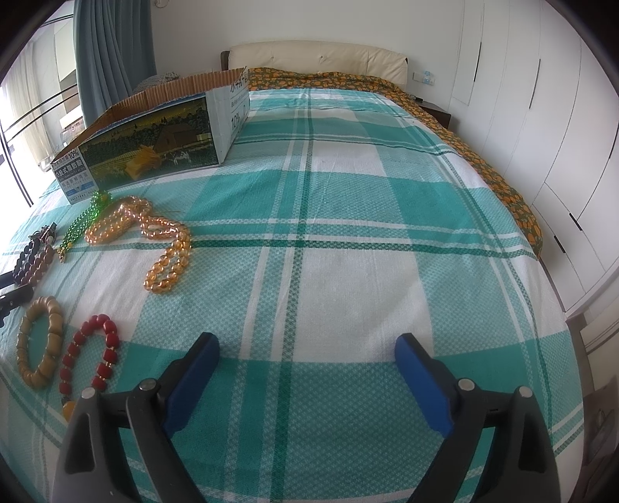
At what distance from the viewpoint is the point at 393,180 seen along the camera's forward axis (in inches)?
8.23

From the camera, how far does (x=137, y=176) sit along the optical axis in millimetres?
218

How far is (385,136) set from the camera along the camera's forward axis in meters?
0.282

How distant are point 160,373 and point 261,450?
0.067m

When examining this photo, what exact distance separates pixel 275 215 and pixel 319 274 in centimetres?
6.3

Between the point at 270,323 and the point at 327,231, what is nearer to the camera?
the point at 270,323

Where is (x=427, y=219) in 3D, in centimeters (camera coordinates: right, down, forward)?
(10.1, -4.0, 17.6)

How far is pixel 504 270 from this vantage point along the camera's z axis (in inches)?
5.61

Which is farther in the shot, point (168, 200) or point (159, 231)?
point (168, 200)

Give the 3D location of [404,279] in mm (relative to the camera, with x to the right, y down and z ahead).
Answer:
(62, 7, 140)

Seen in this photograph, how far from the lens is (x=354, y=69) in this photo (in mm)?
1560

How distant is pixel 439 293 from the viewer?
132mm

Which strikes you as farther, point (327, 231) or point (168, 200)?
point (168, 200)

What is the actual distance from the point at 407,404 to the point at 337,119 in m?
0.377

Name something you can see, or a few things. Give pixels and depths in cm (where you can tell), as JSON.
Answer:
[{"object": "red bracelet", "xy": [93, 356]}, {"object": "bed", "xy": [348, 271], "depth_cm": 14.4}, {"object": "dark beads", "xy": [31, 261]}]

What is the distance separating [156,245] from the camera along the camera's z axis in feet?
0.525

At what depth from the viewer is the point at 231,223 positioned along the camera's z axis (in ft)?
0.563

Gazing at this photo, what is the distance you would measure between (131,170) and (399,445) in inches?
13.56
